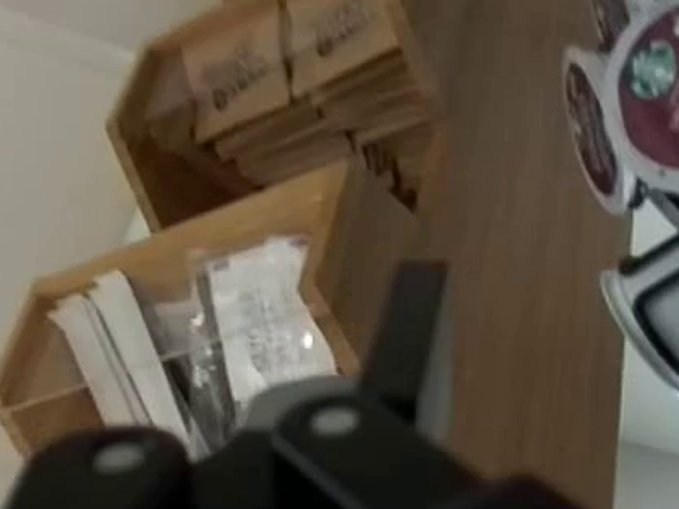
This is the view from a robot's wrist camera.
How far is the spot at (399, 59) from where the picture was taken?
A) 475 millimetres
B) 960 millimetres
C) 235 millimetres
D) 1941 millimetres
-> A
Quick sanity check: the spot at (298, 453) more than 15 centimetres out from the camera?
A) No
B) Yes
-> A
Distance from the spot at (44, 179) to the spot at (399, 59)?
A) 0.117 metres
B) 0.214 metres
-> B
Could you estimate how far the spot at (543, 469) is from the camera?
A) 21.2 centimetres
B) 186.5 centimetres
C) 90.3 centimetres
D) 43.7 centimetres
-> D
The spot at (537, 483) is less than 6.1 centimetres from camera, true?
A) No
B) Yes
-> A
